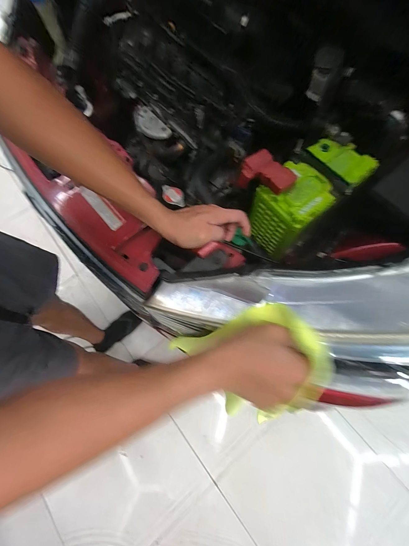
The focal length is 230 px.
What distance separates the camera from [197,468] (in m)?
0.976

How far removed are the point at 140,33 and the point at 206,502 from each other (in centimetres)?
170.8

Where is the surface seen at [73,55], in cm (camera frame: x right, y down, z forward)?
(-43.5, -71.8, 74.6)

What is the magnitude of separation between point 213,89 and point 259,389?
0.740 metres

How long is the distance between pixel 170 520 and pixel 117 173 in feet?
4.322

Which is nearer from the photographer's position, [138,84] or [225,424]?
[138,84]

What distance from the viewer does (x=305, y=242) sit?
0.636 m

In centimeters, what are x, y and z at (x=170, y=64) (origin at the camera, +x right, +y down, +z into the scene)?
(-10.7, -64.6, 69.8)

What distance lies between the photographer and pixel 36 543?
90.9 cm

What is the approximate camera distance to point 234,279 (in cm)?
36.1

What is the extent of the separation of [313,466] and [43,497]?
3.766 feet

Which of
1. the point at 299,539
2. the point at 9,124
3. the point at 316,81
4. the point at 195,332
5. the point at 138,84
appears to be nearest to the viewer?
the point at 9,124

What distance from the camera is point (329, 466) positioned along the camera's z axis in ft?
3.133

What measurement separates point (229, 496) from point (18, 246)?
3.991 ft

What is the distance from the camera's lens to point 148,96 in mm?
739

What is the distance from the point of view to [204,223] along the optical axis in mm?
349

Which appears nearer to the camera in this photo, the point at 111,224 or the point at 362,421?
the point at 111,224

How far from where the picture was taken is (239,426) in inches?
40.37

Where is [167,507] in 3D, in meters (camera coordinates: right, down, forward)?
(-0.157, 0.983, 0.946)

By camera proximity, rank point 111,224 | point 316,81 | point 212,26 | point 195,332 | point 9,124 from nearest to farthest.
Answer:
point 9,124 < point 195,332 < point 111,224 < point 316,81 < point 212,26

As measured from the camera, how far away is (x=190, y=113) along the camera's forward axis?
61.4 centimetres

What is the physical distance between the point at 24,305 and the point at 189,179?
63.9 cm

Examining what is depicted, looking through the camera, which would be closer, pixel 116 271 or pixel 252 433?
pixel 116 271
